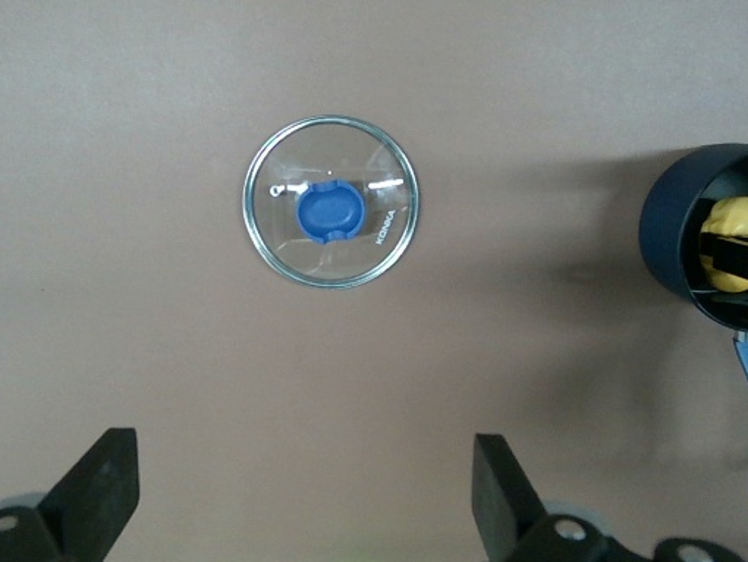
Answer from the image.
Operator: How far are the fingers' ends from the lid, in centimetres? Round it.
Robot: 37 cm.
